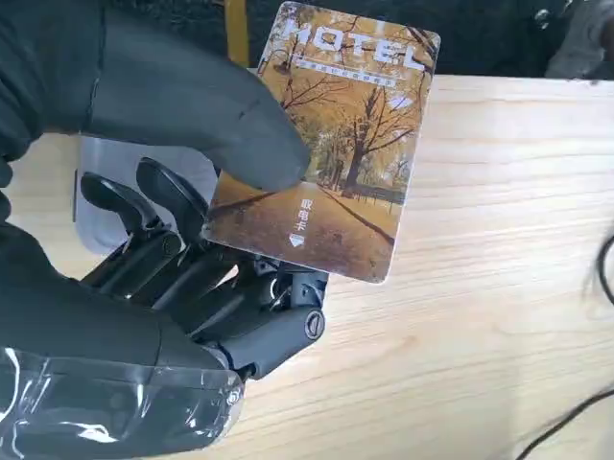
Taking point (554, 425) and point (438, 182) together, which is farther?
point (554, 425)

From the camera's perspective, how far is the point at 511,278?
0.320 m

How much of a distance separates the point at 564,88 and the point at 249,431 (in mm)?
310

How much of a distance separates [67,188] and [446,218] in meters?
0.225

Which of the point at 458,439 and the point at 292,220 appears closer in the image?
the point at 292,220

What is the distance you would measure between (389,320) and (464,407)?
130 mm

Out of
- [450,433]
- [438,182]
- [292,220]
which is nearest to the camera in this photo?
[292,220]

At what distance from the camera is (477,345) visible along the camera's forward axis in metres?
0.330

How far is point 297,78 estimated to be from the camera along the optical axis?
0.405ft

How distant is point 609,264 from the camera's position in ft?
1.169

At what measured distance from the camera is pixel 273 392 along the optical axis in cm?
26.5

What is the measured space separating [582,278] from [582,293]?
16 mm

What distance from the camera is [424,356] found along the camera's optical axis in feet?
1.019

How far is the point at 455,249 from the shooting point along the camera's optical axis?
0.290 meters

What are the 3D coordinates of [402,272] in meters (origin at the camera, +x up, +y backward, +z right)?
(-0.028, -0.278, 0.063)

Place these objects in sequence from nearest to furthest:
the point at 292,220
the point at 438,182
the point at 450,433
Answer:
1. the point at 292,220
2. the point at 438,182
3. the point at 450,433

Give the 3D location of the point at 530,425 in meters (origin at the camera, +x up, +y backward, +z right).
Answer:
(-0.187, -0.396, 0.212)

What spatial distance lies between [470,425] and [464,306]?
12.3cm

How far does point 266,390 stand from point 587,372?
0.325 m

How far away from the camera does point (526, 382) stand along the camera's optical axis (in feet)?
1.214

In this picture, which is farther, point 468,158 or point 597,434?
point 597,434

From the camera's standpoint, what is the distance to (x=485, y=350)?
1.104 ft

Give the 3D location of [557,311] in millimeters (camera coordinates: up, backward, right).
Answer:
(-69, -353, 211)
